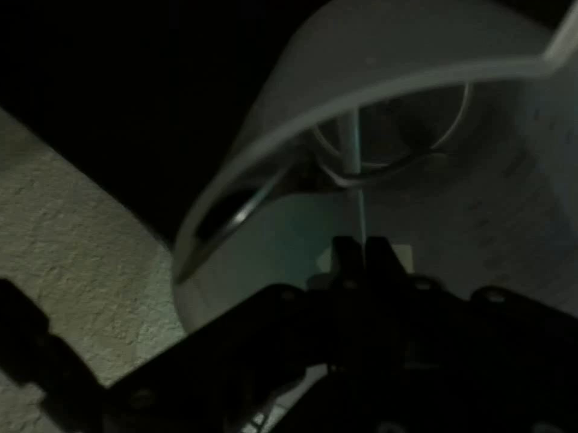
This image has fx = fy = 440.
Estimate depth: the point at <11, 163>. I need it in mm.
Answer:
201 millimeters
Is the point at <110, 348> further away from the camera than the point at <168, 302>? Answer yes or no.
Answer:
no
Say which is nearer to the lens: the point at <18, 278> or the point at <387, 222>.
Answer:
the point at <18, 278>
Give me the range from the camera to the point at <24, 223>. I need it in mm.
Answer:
193 millimeters
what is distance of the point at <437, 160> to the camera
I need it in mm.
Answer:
213 millimeters
